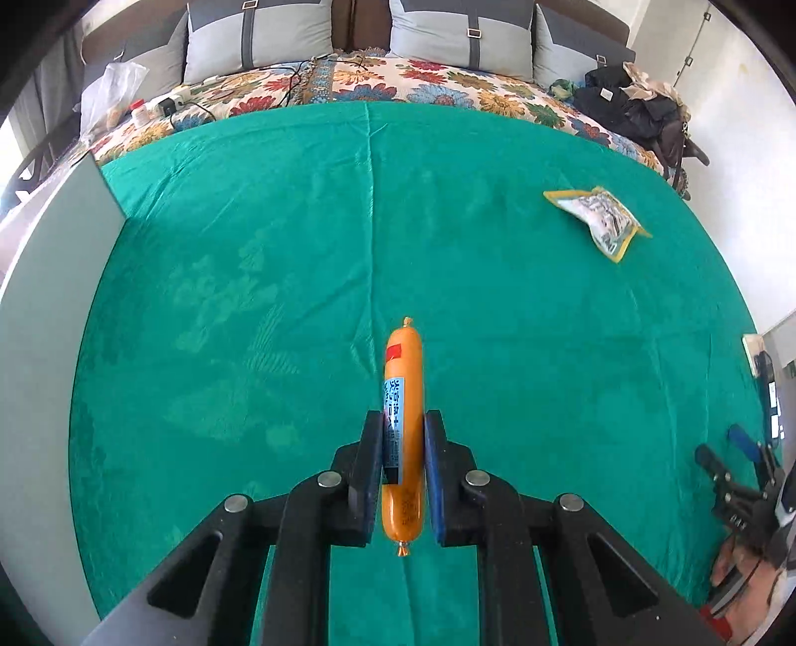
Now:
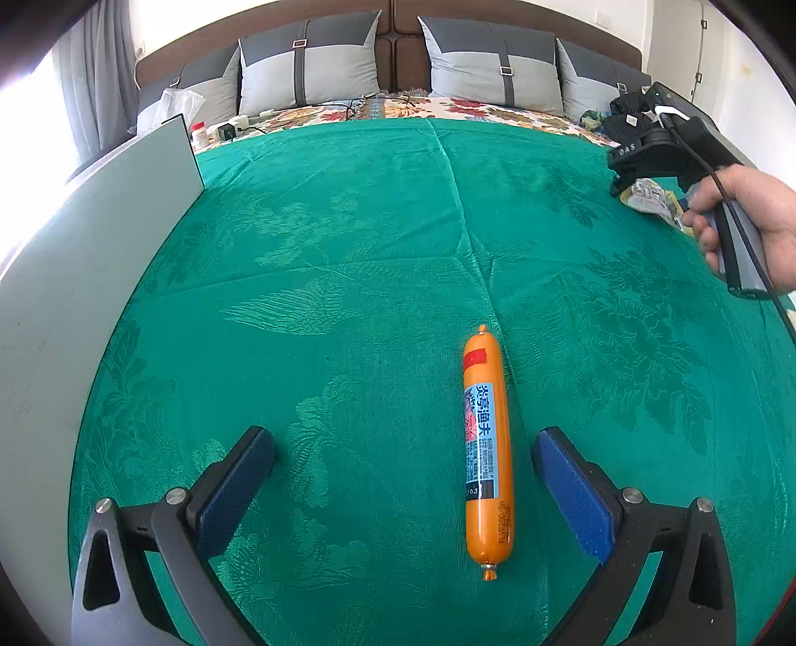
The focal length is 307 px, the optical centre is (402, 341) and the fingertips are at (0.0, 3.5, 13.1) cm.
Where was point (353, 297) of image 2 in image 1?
[257, 401]
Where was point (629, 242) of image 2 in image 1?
[563, 292]
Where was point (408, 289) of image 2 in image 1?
[305, 391]
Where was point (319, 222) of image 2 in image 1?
[226, 289]
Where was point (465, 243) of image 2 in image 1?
[366, 321]
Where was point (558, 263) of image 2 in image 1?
[466, 341]
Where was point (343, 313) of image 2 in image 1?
[249, 420]
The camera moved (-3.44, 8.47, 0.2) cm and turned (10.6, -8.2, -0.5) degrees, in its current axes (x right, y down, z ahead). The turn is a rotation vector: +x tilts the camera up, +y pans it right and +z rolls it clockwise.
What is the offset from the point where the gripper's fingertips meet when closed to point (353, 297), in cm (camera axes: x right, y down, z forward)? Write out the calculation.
Match in image 1: (257, 401)
Lens distortion: small
Without the rotation = (257, 401) rotated by (-10.6, 8.2, 0.5) degrees = (301, 457)
Shift in y = 457 - 297 = 160 px
Pixels from centre = 457 - 341 = 116 px
Depth = (focal length · move down - pixels from centre · move ahead) / shift = (307 · 8.47 - 116 · 0.2) / 160 = (2600.29 - 23.2) / 160 = 2577.09 / 160 = 16.1 cm
Right of the camera = (x - centre x) · depth / focal length = (353 - 402) · 16.1 / 307 = -2.6 cm
Down from the camera = (y - centre y) · depth / focal length = (297 - 341) · 16.1 / 307 = -2.3 cm
From the fingertips = (right, down, depth) - fingertips = (-2.6, -2.3, 16.1) - (0.0, 3.5, 13.1) = (-2.6, -5.8, 3.0) cm
Is that point where the fingertips would close? no
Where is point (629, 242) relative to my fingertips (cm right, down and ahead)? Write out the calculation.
Match in image 1: (563, 292)
Lens distortion: too large to triangulate
Depth ≈ 20.0 cm
Right of the camera ≈ 19.4 cm
Down from the camera ≈ -8.5 cm
From the fingertips = (right, down, depth) - fingertips = (19.4, -8.5, 20.0) - (0.0, 3.5, 13.1) = (19.4, -12.0, 6.9) cm
Is that point where the fingertips would close? no
